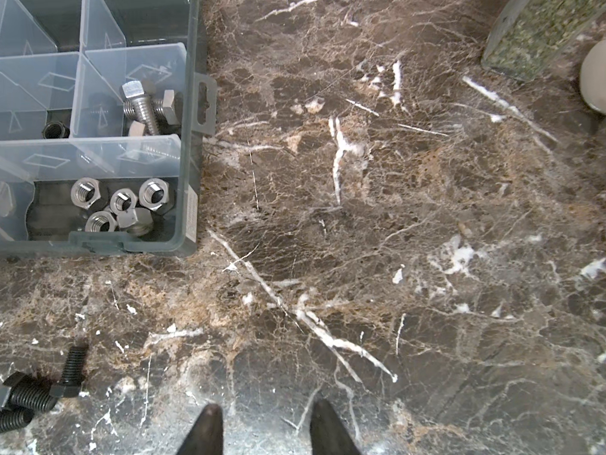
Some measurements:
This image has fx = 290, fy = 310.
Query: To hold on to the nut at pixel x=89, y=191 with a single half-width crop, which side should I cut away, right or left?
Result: right
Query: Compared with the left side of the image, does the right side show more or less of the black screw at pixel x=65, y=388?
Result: less
